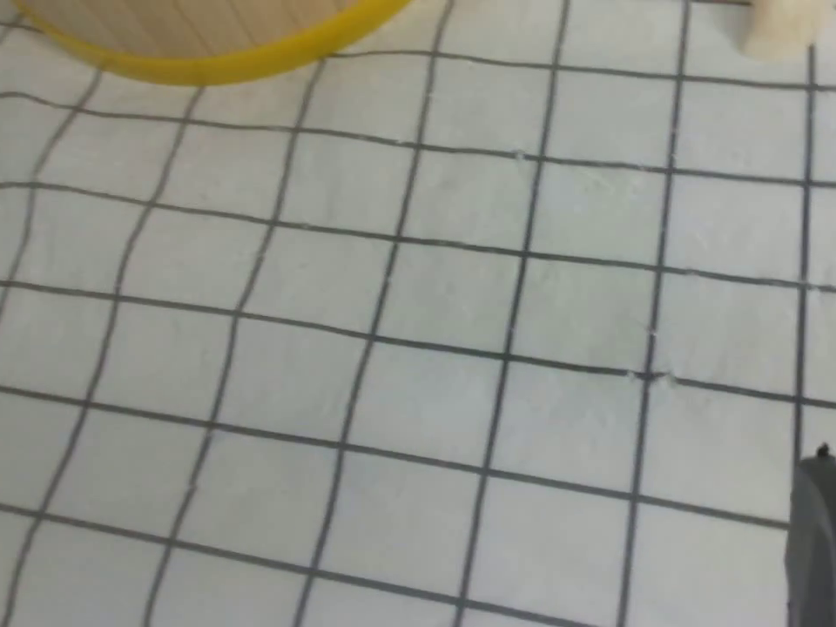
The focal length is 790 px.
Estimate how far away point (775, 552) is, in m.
0.24
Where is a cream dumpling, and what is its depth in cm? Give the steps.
Location: (783, 26)
Opposite edges: (747, 30), (822, 30)
Span in the image = 822 - 747 = 75 px
Actual span: about 2.8 cm
Distance from the camera = focal length * actual span / span in the image = 790 * 2.8 / 75 = 29.5 cm
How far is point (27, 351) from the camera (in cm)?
28.8
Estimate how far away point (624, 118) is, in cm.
29.9
